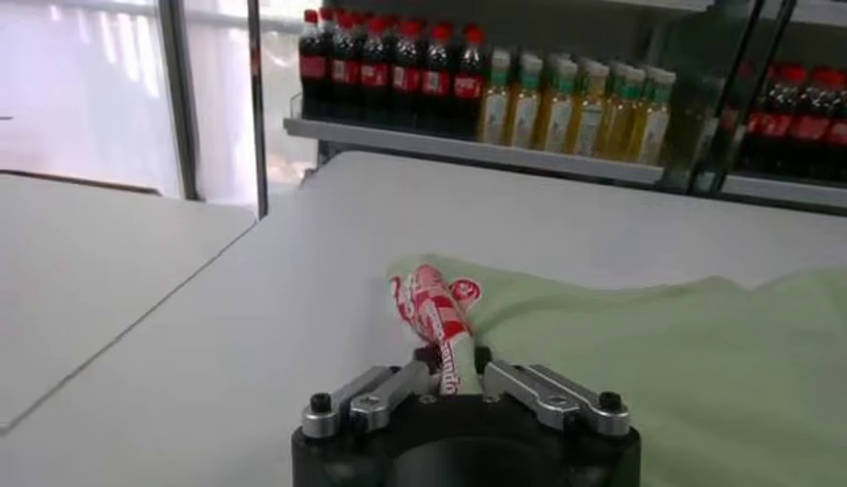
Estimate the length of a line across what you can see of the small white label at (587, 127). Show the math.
True size ≈ 11.2 cm
Edges: (582, 155), (593, 105)
Size in the image = √((593 - 582)² + (155 - 105)²) = 51 px
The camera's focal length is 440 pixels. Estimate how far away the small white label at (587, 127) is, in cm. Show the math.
Distance = focal length × true size / size in the image = 440 × 11.2 / 51 = 96.6 cm
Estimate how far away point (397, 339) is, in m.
0.251
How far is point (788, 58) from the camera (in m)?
1.187
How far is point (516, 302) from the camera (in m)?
0.288
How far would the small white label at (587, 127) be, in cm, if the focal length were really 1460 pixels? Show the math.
Distance = focal length × true size / size in the image = 1460 × 11.2 / 51 = 320.6 cm
